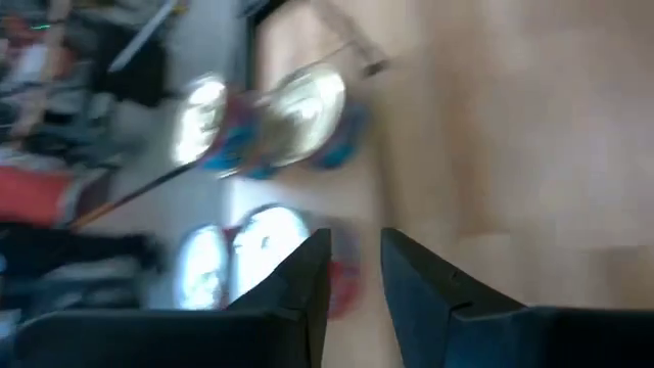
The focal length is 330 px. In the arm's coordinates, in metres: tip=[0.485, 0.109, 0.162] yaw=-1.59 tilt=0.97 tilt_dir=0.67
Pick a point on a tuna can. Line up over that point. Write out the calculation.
Tuna can: at (217, 117)
Where the gripper would land: (513, 273)
Gap right in the image ≈ -0.166 m
Gap up in the image ≈ 0.130 m
Image right, in the arm's axes = (cos(yaw), sin(yaw)) = (cos(-1.59), sin(-1.59)) = (-0.019, -1.000)
Image up, in the arm's axes = (-sin(yaw), cos(yaw)) = (1.000, -0.019)
Move = gap right × image right + gap up × image up = -0.166 × (-0.019, -1.000) + 0.130 × (1.000, -0.019) = (0.133, 0.164) m
Target = tip + move = (0.485, 0.109) + (0.133, 0.164) = (0.618, 0.273) m
Distance to move = √(0.133² + 0.164²) = 0.211 m
Lined up to begin with (within 0.02 m)? 0.211 ≥ 0.02, so no
